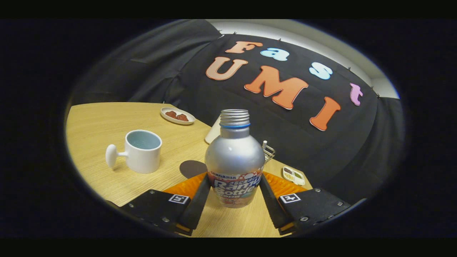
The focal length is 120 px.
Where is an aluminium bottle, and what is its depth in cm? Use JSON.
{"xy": [234, 159], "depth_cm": 10.0}
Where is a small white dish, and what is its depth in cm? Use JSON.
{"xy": [177, 115], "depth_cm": 54.3}
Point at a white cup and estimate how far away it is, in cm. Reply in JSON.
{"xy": [142, 151], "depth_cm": 15.1}
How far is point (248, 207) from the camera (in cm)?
23.3
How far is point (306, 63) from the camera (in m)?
0.513
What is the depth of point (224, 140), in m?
0.109
